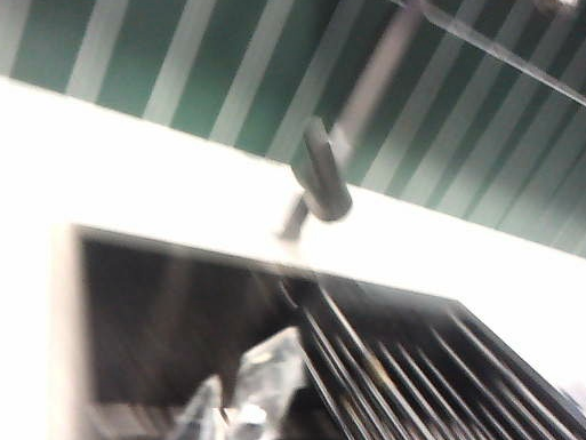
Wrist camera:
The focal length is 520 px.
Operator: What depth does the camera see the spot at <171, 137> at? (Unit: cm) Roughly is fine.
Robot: Around 56 cm
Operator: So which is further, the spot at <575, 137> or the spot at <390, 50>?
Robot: The spot at <575, 137>
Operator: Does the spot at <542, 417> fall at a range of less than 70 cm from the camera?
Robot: Yes
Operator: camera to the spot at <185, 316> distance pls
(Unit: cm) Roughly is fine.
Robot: Around 49 cm
